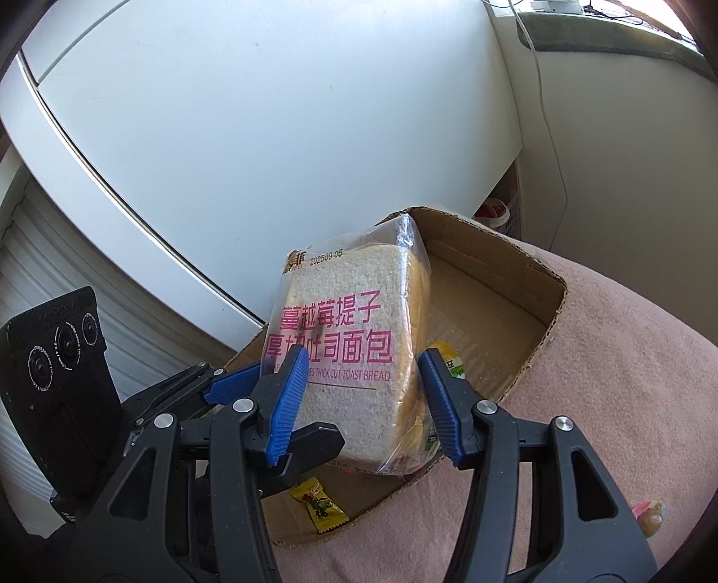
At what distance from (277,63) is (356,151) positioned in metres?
0.128

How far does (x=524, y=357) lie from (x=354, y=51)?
32.8 centimetres

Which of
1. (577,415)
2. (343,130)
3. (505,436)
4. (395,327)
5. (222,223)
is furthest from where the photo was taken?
(343,130)

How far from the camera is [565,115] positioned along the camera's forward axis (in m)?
0.342

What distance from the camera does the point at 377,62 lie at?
0.235 meters

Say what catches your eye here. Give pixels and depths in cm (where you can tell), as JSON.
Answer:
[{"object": "white cabinet", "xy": [225, 135], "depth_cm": 18.6}, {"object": "round wrapped sweet", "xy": [649, 516]}, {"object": "box", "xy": [530, 323], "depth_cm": 18.9}]

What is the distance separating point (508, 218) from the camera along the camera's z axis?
0.582 metres

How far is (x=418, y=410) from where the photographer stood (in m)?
0.099

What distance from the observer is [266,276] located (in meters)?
0.266

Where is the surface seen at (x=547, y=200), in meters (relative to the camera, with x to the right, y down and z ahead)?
(0.454, -0.201, 0.537)

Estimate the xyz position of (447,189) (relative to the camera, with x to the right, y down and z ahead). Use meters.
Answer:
(0.133, -0.143, 0.392)

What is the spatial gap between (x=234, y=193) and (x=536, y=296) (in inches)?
10.15

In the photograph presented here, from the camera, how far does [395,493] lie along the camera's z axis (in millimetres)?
157

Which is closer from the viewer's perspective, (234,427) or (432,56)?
(234,427)

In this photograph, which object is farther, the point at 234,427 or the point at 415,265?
the point at 415,265

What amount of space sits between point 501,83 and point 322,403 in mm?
584

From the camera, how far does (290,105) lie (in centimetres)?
20.8

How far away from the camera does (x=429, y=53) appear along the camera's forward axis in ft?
0.870
